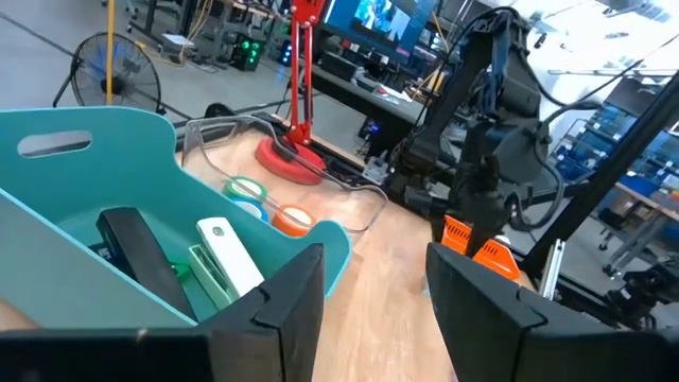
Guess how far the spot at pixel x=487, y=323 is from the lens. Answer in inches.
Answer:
approx. 2.8in
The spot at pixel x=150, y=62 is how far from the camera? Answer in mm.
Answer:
approx. 1953mm
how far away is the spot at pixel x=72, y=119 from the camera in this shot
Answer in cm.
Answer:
approx. 30.1cm
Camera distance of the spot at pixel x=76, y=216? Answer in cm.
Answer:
approx. 34.4cm
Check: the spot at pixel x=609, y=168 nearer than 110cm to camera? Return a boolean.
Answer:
true
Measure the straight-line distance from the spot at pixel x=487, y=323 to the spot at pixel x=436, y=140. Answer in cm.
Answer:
approx. 69.8cm
